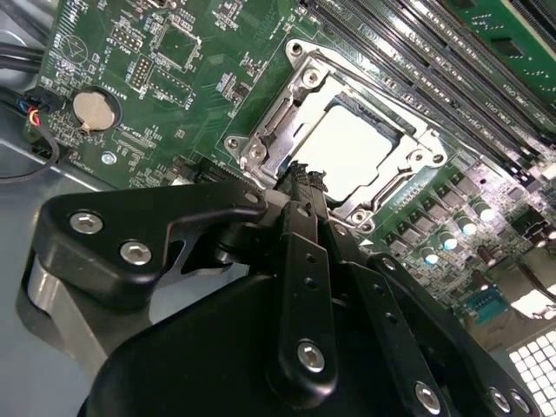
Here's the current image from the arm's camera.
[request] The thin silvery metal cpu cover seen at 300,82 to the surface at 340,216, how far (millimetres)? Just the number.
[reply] 78
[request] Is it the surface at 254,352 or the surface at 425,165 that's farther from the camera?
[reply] surface at 425,165
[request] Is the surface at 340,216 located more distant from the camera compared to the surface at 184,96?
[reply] yep
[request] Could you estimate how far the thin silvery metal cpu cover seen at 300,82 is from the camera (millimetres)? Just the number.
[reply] 159
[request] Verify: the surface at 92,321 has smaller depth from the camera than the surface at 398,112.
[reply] yep
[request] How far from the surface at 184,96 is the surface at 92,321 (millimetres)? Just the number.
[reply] 130
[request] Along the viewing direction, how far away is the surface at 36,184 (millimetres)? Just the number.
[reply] 172
